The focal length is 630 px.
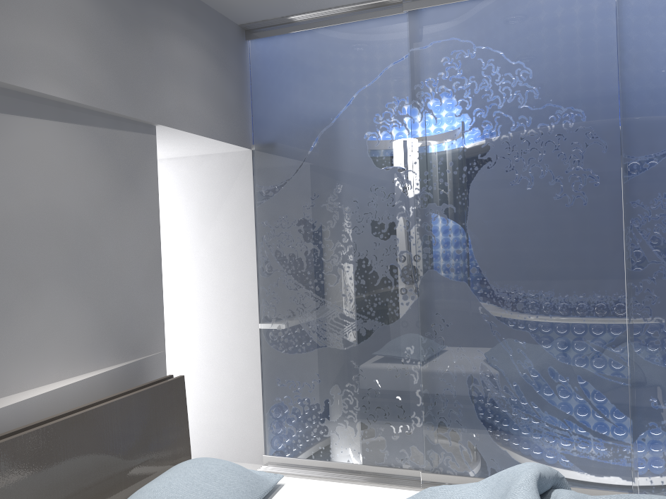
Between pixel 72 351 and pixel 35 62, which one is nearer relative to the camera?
pixel 35 62

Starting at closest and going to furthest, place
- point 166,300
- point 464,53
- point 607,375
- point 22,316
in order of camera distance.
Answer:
point 22,316, point 607,375, point 464,53, point 166,300

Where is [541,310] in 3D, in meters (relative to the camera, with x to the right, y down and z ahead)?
(1.10, 0.32, 3.29)

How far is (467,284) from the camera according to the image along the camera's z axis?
3431 mm

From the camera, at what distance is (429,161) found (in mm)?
3490

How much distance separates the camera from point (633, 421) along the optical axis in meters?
3.12

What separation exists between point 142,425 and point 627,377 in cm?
234

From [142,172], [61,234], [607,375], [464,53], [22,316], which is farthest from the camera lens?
[464,53]

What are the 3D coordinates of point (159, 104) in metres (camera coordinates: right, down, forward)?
(-0.84, -0.71, 3.04)

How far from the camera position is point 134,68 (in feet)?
9.39

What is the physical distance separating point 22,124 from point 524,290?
2.48 m

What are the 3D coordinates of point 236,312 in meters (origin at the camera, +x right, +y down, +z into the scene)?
(-0.62, 0.40, 4.02)

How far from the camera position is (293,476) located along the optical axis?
148 inches

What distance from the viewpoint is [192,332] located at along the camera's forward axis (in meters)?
4.15

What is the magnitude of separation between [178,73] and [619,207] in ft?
7.66

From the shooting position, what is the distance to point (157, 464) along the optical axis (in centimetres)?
261

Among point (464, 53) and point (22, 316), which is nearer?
point (22, 316)

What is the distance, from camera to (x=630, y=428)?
3137 millimetres

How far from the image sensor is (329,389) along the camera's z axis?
12.4 ft

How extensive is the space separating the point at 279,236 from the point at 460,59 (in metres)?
1.47

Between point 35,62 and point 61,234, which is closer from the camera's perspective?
point 35,62

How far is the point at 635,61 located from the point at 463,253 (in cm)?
128

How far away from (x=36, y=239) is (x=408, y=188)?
1.98m
